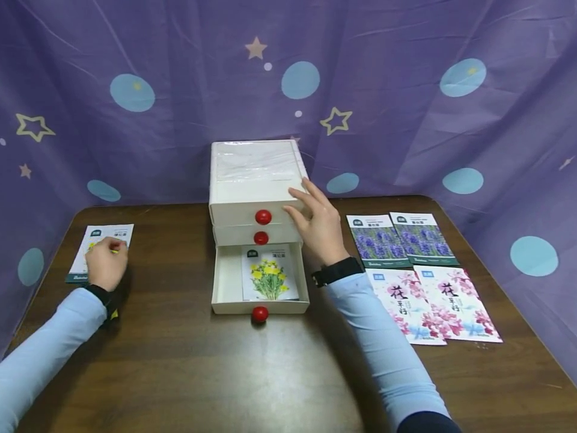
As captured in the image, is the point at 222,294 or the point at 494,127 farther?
the point at 494,127

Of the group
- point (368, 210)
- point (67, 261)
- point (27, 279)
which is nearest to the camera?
point (27, 279)

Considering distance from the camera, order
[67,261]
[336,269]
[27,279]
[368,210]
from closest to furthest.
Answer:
1. [336,269]
2. [27,279]
3. [67,261]
4. [368,210]

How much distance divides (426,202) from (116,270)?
2.629 ft

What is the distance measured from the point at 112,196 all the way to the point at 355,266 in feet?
2.103

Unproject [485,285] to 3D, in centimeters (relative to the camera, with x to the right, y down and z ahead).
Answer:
(42.5, 16.7, 67.8)

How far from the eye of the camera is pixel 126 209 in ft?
2.427

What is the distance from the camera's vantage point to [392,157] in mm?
727

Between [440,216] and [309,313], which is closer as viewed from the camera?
[309,313]

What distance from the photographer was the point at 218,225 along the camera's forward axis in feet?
1.721

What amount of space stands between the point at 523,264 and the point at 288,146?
0.545 m

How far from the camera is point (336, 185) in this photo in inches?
30.02

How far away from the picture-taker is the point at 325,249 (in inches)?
17.94

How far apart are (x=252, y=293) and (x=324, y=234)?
0.236 metres

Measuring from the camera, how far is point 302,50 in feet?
1.583

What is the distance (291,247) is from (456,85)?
1.609ft

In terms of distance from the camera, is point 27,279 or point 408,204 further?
point 408,204

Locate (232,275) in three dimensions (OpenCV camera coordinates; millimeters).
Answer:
(-123, 145, 608)

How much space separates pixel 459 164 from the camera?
0.751m

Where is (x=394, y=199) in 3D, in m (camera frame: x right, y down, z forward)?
(0.297, -0.053, 0.852)

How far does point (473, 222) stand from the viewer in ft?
2.788

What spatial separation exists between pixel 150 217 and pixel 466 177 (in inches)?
32.56

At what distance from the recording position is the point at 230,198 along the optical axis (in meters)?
0.482
